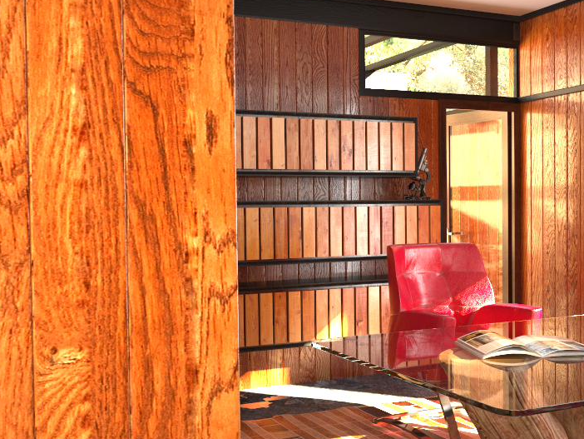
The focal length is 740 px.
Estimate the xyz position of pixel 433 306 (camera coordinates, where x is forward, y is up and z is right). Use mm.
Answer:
(3995, -471, 760)

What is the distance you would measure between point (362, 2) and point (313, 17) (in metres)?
0.38

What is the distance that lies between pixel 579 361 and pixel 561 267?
2.99 metres

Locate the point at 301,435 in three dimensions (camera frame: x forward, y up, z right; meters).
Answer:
(3.74, -1.10, 0.05)

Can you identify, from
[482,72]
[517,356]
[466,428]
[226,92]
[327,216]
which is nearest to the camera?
[226,92]

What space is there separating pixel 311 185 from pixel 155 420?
157 inches

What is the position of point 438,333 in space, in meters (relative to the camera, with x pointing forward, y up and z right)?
(3.03, -0.47, 0.60)

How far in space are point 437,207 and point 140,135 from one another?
4.16m

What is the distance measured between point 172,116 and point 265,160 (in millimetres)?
3458

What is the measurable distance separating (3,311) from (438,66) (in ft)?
15.9

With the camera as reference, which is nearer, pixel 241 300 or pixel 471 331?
pixel 471 331

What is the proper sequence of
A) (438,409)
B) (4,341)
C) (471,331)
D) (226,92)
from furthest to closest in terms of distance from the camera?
1. (438,409)
2. (471,331)
3. (226,92)
4. (4,341)

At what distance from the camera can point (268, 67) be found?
4.77 metres

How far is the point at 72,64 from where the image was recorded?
913mm

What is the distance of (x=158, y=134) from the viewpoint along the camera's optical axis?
3.16 ft

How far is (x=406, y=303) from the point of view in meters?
3.74

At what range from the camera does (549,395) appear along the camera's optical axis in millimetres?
2026

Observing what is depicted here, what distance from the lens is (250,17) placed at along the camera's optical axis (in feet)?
15.5

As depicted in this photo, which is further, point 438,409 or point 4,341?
point 438,409

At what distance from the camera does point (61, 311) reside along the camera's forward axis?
91 cm

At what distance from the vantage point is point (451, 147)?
6165mm

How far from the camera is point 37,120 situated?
35.3 inches
